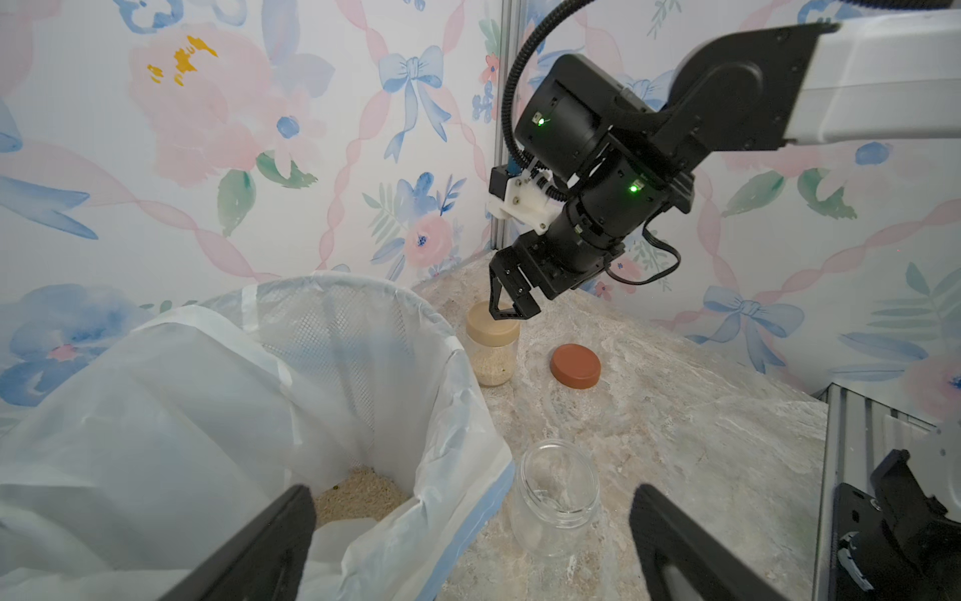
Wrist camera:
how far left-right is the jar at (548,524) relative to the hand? My estimate is 71 millimetres to the right.
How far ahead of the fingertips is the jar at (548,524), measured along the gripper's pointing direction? 133 millimetres ahead.
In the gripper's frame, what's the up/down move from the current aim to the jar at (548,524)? Offset is 227 millimetres down.
